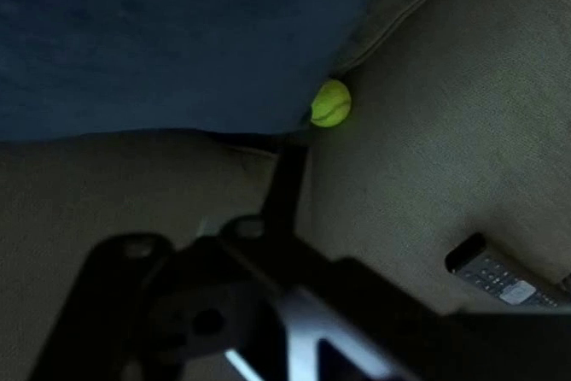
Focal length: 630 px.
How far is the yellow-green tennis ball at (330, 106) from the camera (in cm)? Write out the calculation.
Physical size ~ 5.9 cm
Opposite edges: (321, 126), (342, 83)
Size in pixels = sqrt((342 - 321)**2 + (126 - 83)**2) = 48 px
Distance from the camera = focal length * physical size / size in pixels = 630 * 5.9 / 48 = 77.4 cm
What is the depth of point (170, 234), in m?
0.609
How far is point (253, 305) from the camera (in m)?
0.114
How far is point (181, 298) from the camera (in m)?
0.109
